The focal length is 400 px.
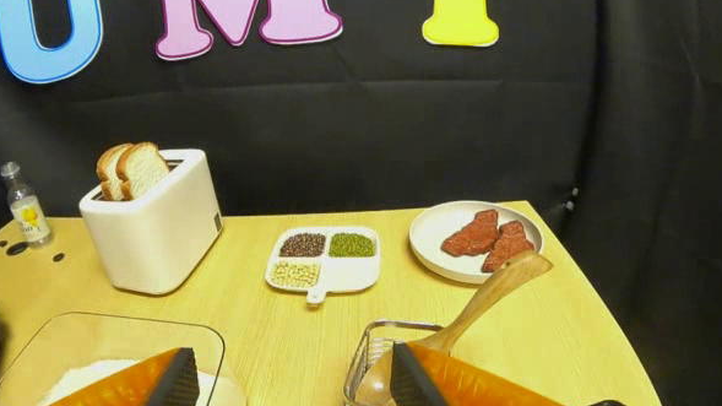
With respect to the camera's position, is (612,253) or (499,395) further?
(612,253)

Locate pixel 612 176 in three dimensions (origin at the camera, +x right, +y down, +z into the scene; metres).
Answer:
(0.601, -0.058, 0.786)

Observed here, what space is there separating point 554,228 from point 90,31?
1.200 metres

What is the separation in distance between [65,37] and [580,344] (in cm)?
101.1

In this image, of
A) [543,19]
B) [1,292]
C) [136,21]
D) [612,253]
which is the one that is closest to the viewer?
[1,292]

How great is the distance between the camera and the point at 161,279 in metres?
0.482

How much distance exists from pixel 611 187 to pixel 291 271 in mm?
758

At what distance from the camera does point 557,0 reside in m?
0.674

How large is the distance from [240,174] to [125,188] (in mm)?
320

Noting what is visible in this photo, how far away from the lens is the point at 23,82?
56.6 centimetres

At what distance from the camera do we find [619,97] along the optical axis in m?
0.719

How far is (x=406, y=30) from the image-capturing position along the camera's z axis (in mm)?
669

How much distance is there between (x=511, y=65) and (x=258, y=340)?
73.2 centimetres

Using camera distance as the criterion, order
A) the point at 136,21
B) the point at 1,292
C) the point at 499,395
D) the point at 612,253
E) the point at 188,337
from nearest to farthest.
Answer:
the point at 499,395, the point at 188,337, the point at 1,292, the point at 136,21, the point at 612,253

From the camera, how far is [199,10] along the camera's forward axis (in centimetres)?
59.0

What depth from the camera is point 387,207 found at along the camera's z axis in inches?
33.04

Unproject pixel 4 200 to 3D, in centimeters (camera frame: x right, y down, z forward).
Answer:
(-87.7, 1.1, 67.6)

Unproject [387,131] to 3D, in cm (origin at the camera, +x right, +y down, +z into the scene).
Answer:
(5.6, -15.7, 75.9)

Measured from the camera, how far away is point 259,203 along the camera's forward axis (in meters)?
0.789

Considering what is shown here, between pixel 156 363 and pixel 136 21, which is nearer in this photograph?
pixel 156 363

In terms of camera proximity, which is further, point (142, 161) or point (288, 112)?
point (288, 112)

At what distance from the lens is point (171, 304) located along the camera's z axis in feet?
1.558

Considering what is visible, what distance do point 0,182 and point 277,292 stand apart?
2.612 ft
